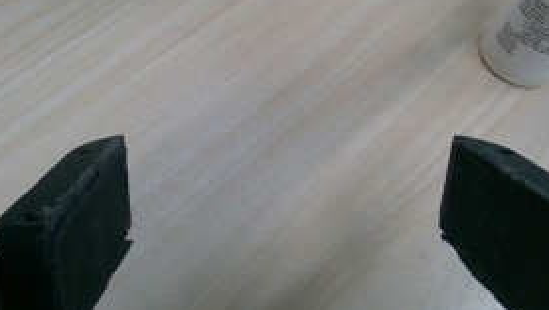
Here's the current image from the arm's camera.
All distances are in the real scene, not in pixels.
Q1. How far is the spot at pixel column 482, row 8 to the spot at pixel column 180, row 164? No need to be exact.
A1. Around 0.15 metres.

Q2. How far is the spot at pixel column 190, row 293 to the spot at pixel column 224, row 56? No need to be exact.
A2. Around 0.09 metres.

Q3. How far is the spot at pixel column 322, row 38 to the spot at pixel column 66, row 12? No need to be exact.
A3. Around 0.11 metres.

